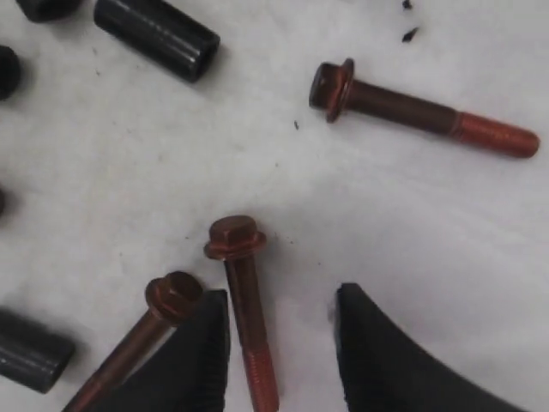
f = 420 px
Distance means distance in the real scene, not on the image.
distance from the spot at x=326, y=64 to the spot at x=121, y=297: 102 mm
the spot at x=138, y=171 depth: 137 mm
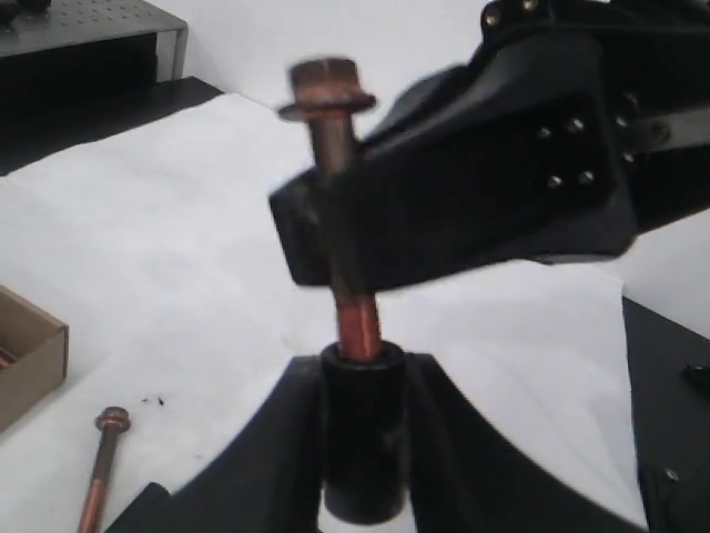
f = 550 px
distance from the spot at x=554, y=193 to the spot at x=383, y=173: 42 mm
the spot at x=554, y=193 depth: 126 mm
